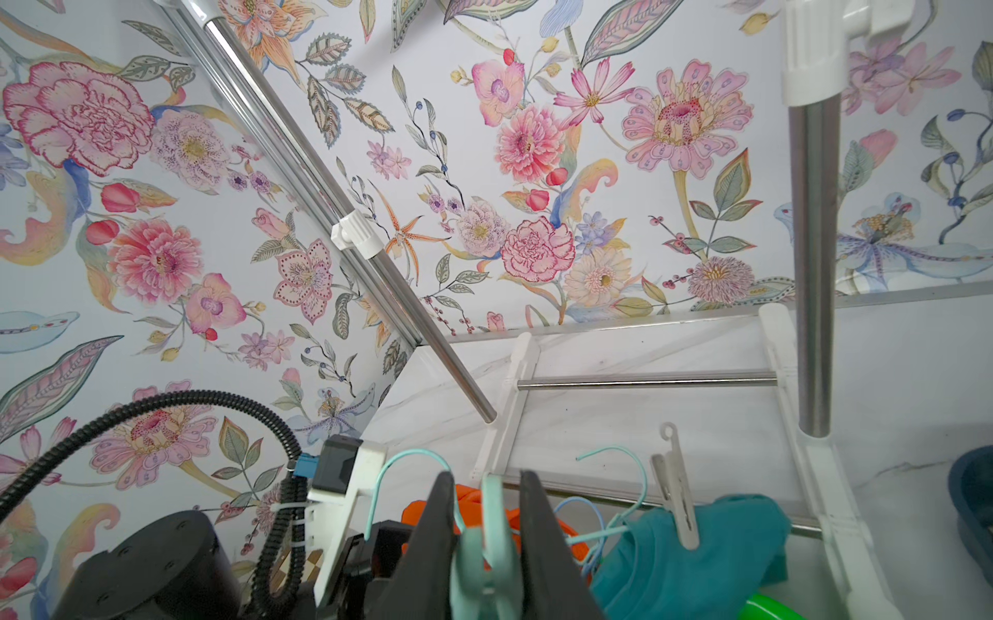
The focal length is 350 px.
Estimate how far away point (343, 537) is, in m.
0.23
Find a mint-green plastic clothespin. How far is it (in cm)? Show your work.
Pixel: (484, 592)
Edge pixels: (456, 547), (515, 547)
Apparent size = 515 - 456 = 59 px
Real size ≈ 1.3 cm
Distance = focal length * real size / apparent size = 350 * 1.3 / 59 = 7.7 cm
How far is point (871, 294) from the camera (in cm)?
48.7
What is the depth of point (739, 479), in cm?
38.7
